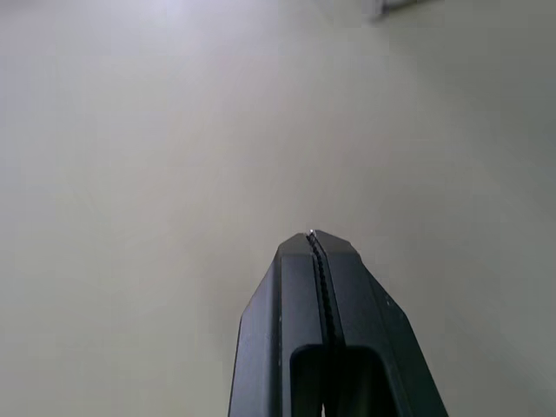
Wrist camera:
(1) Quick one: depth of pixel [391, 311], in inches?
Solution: 2.6 inches.
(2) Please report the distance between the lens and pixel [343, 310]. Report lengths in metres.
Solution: 0.063 metres.
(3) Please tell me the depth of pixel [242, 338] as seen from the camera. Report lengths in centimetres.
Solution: 6.3 centimetres.
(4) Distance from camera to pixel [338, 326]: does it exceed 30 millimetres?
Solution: Yes.
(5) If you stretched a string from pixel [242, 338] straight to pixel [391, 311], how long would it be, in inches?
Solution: 1.1 inches.
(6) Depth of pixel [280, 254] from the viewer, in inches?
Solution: 3.0 inches.
